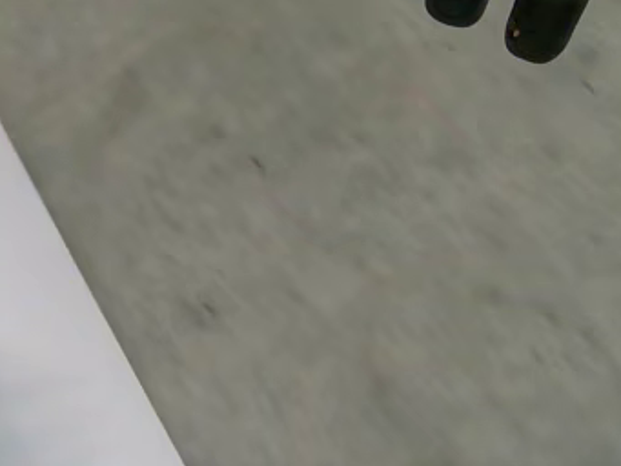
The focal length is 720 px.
Pixel (51,248): less than 20 cm from camera? Reply YES or NO. NO.
How far back from the lens is pixel (197,64)? Report lengths in centimetres. Leave out the unit. 55.7
What is the distance between pixel (410,239) and pixel (261,323), measured point to point? Report lengths in centimetres. Leave out the unit. 12.6
